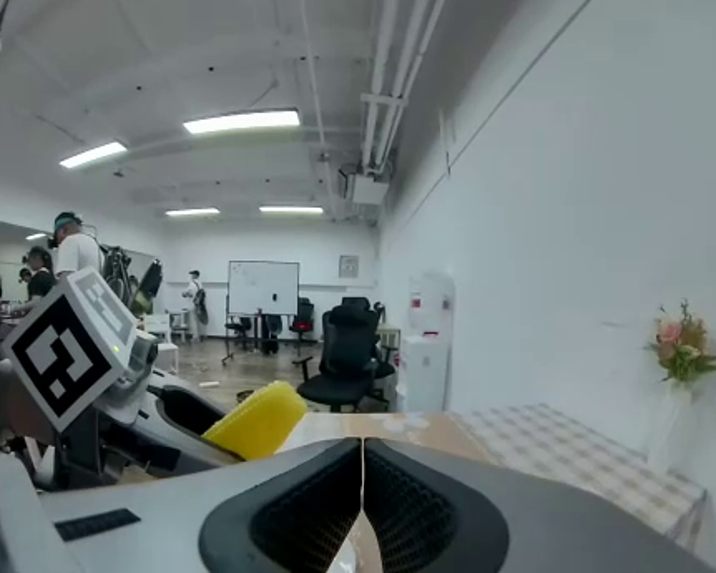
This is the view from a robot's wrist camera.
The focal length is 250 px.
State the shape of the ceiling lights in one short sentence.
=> The ceiling lights are long rectangles.
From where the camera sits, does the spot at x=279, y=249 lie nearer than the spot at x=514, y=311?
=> no
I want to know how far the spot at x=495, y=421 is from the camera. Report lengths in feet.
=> 2.0 ft
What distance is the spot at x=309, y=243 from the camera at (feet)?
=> 16.1 ft
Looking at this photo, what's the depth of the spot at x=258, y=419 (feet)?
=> 0.6 ft
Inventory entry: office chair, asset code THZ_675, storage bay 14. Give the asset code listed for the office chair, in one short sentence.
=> The asset code is THZ_675.
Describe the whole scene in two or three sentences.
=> A gripper with dark, textured fingers is in the foreground of a large white room with bright ceiling lights. A table with a checked covering and a vase of flowers stands along the right wall, and a black office chair and a whiteboard are further back. Several people are on the left, near a large black-and-white square marker on a piece of equipment.
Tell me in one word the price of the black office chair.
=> Unknown
